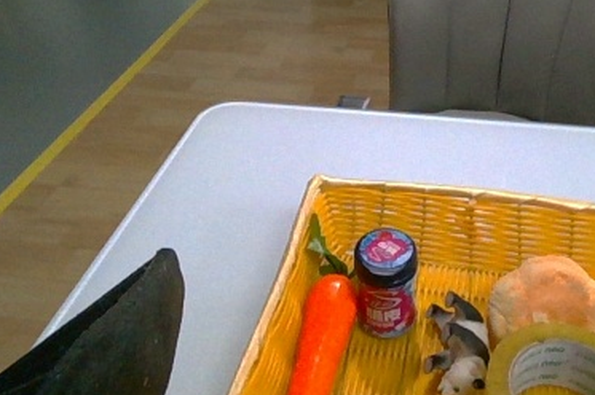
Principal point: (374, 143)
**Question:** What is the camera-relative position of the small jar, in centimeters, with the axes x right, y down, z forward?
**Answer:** (0.9, 7.9, 46.1)

